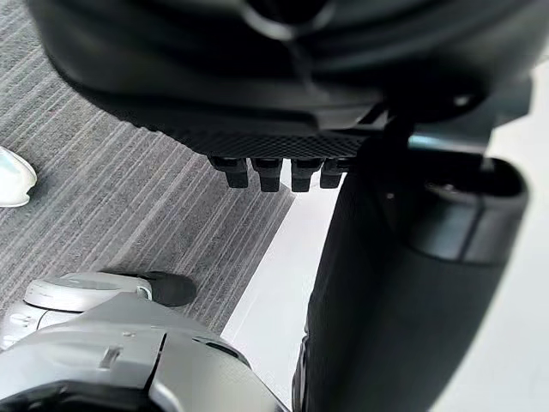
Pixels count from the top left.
Prompt: Guess how far the striped floor @ (129,197) is from the lens. (in meters)
Response: 0.577

Prompt: In this photo, does the spot at pixel (142,261) lie less than 0.3 m from the point the shot was taken from?
Response: no

Prompt: Which is nearer in depth, the spot at pixel (93,190) or the spot at pixel (343,96)?
Response: spot at pixel (343,96)

Prompt: How far does the spot at pixel (208,152) lie from the point of view of this shot? (in meters)
Response: 0.083

Prompt: Is it the spot at pixel (303,371) or the spot at pixel (266,220) that's closer to the camera?
Response: spot at pixel (303,371)

Prompt: What's the 3D distance the striped floor @ (129,197) to the spot at pixel (208,152)? (in meters)
Response: 0.593

